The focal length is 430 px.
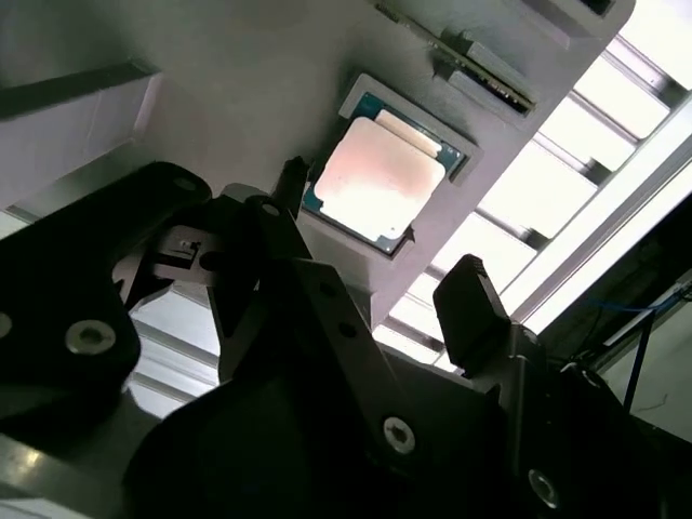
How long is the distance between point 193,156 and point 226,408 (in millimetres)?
146

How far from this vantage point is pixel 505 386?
95 mm

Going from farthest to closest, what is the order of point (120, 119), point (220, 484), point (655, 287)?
point (655, 287) → point (120, 119) → point (220, 484)

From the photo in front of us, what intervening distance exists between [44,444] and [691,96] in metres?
0.236

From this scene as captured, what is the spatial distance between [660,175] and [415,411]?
0.608 feet

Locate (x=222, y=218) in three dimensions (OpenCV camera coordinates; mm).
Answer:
(-31, -9, 109)

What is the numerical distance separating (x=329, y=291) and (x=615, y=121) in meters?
0.162

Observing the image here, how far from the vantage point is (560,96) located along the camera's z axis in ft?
0.555

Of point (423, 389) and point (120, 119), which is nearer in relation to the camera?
point (423, 389)

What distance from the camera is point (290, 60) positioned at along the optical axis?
16.5 centimetres

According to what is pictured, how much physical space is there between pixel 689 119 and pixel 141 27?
0.224 m

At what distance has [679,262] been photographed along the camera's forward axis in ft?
3.440

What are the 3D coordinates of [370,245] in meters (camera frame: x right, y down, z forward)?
(0.012, -0.005, 0.194)

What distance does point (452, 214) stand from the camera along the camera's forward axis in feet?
0.644

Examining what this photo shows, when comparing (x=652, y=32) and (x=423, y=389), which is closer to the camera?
(x=423, y=389)

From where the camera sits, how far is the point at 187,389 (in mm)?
267

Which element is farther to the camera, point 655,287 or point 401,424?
point 655,287

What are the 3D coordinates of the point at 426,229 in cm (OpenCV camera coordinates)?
(3.8, -1.2, 20.1)

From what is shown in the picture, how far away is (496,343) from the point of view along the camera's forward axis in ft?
0.399

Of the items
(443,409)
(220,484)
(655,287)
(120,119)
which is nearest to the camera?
(220,484)

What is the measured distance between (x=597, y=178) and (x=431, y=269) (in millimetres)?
86

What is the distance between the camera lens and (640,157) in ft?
0.611

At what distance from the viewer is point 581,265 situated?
0.701 feet
